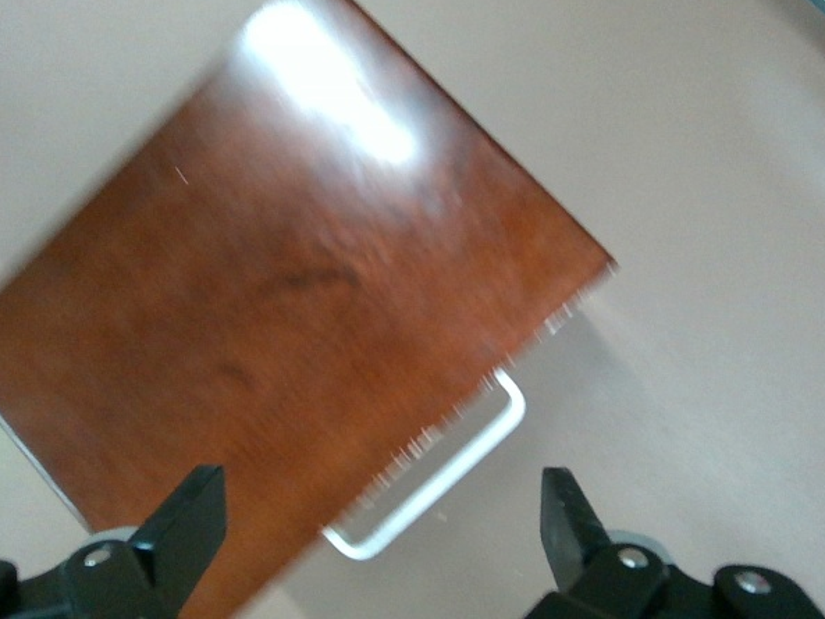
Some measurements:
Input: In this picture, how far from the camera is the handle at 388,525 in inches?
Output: 20.2
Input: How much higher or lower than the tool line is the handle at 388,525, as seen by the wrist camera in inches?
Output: down: 7.6
